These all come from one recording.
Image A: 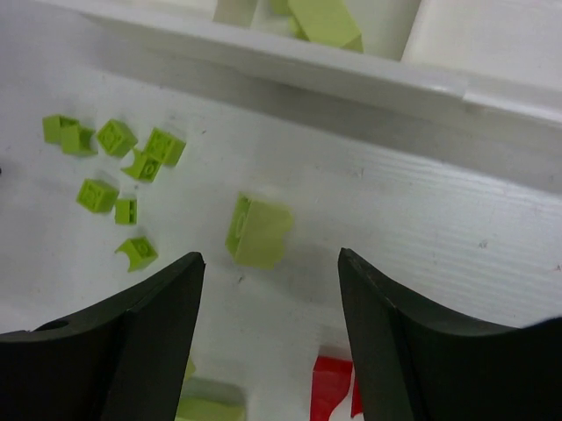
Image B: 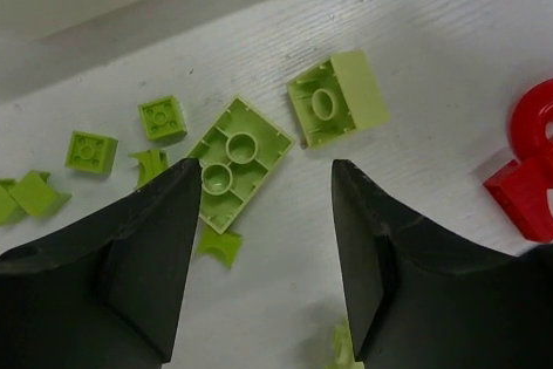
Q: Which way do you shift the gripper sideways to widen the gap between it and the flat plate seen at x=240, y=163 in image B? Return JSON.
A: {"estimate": "right"}
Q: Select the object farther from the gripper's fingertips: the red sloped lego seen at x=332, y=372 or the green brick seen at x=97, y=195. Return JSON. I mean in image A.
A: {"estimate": "green brick"}
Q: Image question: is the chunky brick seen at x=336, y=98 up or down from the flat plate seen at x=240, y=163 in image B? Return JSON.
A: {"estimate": "up"}
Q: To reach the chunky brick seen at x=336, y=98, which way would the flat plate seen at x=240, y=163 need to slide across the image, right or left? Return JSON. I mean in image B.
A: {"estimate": "right"}
